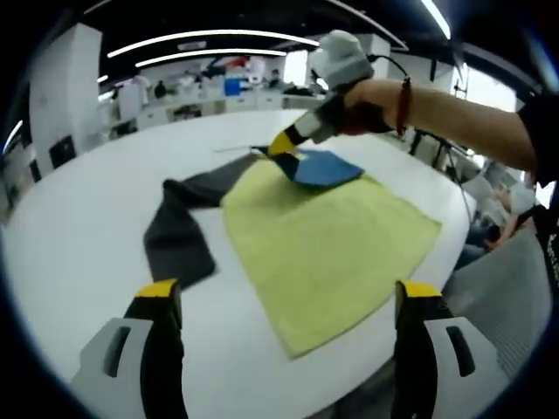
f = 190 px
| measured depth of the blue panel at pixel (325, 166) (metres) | 0.433 |
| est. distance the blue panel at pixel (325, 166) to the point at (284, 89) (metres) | 2.778 |
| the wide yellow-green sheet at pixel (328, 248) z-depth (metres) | 0.240 |
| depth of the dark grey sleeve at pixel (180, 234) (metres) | 0.230 |
